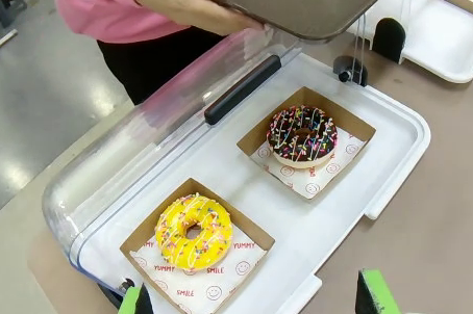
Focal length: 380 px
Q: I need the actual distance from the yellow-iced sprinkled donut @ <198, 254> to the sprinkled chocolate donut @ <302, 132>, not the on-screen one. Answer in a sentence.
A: That's roughly 20.4 cm.
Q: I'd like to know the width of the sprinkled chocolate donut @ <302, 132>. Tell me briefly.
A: 9.2 cm wide.
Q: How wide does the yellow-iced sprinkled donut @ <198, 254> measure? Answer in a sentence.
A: I'd estimate 9.2 cm.
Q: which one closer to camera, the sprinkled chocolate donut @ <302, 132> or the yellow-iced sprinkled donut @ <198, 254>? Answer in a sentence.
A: The yellow-iced sprinkled donut is closer to the camera.
